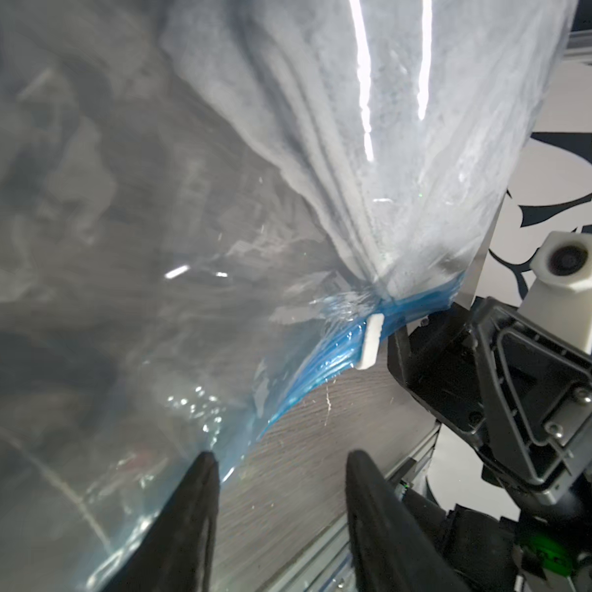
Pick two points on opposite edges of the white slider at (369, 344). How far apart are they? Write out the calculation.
True span ≈ 3.0 cm
Endpoints: (363, 369), (378, 314)
Span in the image = √((378 - 363)² + (369 - 314)²) = 57 px
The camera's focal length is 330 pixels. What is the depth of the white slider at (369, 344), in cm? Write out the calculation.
Depth = focal length × true span / span in the image = 330 × 3.0 / 57 = 17.4 cm
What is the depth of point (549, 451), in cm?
15.2
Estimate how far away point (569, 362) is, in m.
0.154
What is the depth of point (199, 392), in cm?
12.3
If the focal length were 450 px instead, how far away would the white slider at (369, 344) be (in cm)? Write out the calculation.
Depth = focal length × true span / span in the image = 450 × 3.0 / 57 = 23.7 cm
